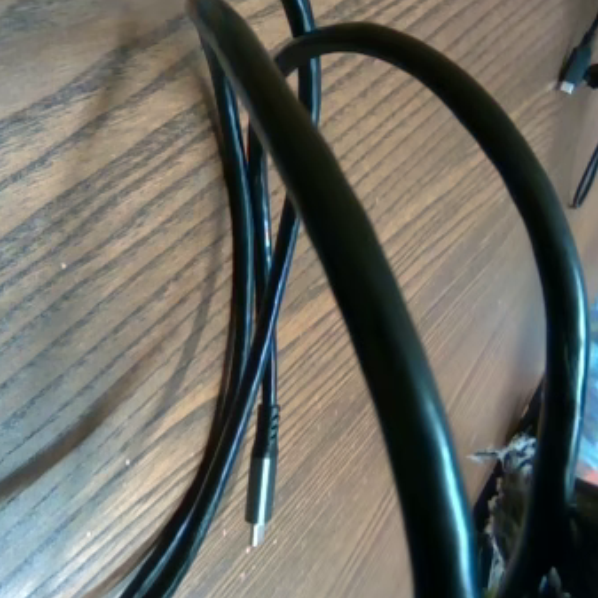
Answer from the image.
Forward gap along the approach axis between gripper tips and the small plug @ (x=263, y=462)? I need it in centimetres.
approximately 6.7 centimetres
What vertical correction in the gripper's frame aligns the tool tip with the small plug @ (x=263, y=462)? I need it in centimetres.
down: 5.8 centimetres
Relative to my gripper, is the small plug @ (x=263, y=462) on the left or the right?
right
